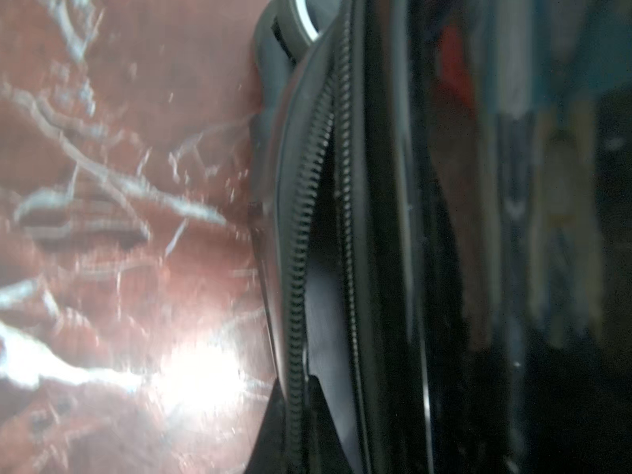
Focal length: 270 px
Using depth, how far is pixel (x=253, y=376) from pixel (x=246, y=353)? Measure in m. ~0.017 meters
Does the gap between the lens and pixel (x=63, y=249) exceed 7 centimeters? yes
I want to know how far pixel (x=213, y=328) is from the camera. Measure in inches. ~6.6 inches
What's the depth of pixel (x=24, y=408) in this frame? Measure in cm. ~13.0 centimeters
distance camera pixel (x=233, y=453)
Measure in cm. ~18.0 centimeters
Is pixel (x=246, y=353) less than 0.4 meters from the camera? yes
